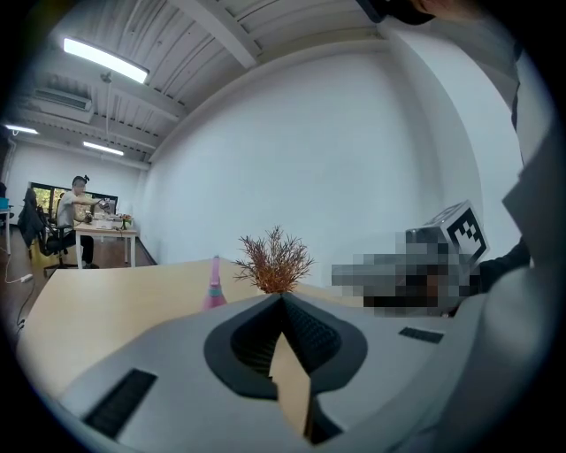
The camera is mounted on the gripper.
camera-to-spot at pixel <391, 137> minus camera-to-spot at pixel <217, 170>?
-63.3 centimetres
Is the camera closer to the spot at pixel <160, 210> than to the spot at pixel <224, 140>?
no
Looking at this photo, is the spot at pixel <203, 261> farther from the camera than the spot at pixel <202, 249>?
no
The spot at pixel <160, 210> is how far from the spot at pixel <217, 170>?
174.0 centimetres
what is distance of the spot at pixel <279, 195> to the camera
81.0 centimetres
